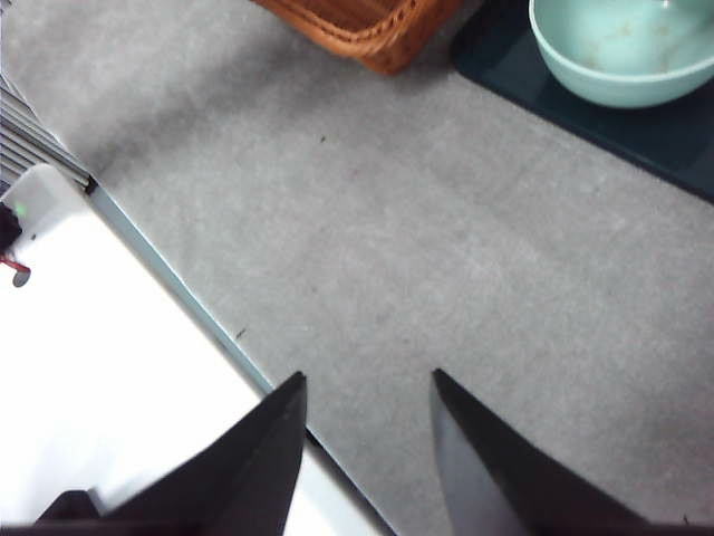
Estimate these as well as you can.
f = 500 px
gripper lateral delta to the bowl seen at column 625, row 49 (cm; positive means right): 16.8
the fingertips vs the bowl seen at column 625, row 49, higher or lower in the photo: lower
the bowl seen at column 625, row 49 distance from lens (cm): 32.8
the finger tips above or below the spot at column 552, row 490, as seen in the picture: above
